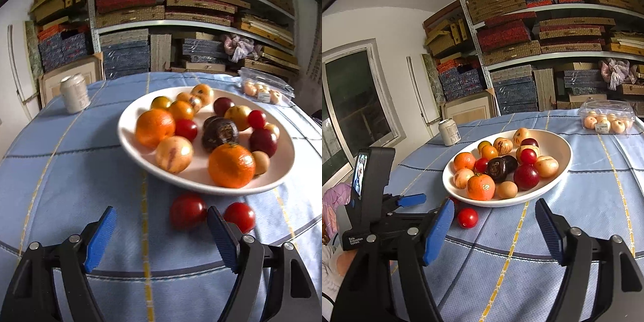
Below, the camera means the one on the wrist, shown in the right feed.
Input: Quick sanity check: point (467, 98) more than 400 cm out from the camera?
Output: no
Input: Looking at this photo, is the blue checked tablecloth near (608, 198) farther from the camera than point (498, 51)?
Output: no
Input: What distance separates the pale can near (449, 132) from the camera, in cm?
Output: Close to 52.0 cm.
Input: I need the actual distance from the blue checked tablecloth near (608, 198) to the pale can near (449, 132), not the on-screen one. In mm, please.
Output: I get 493 mm.
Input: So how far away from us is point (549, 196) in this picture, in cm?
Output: About 21.6 cm.
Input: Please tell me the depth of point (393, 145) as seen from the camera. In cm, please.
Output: 125.2 cm from the camera.
